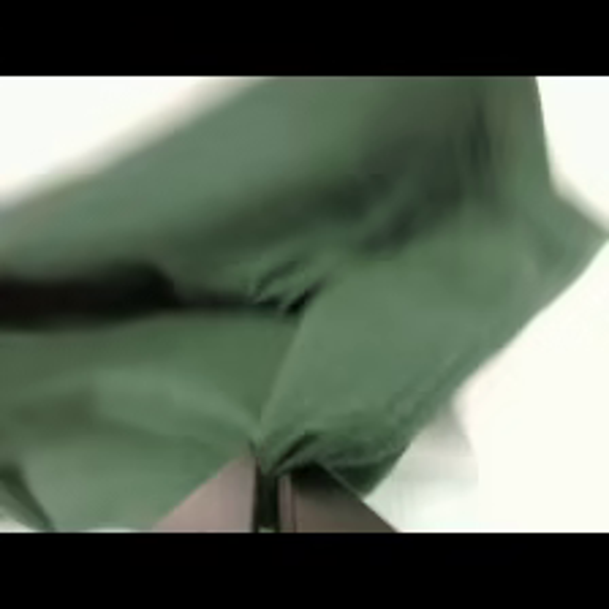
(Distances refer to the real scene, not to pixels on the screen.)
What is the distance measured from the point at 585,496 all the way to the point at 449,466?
6.7 centimetres

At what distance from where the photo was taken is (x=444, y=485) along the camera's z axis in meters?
0.348

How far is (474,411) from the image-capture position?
347 mm

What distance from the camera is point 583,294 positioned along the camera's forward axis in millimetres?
316

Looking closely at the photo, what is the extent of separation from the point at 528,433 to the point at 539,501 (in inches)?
1.41

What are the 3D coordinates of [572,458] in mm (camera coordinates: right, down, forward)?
(159, 62, 323)

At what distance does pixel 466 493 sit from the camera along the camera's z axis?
0.347m

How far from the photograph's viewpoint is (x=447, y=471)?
34.7 centimetres

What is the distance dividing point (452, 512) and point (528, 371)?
8.9cm

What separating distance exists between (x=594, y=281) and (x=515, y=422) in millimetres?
83

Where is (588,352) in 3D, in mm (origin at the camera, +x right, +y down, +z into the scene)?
(165, 7, 318)

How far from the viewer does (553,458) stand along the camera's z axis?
1.074ft

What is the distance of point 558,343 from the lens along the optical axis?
1.065 feet

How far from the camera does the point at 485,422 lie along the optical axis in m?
0.344

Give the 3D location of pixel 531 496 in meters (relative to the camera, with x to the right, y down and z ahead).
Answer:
(0.142, 0.084, 0.332)

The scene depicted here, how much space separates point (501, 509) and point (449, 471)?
3.3 cm

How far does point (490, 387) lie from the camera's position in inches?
13.48
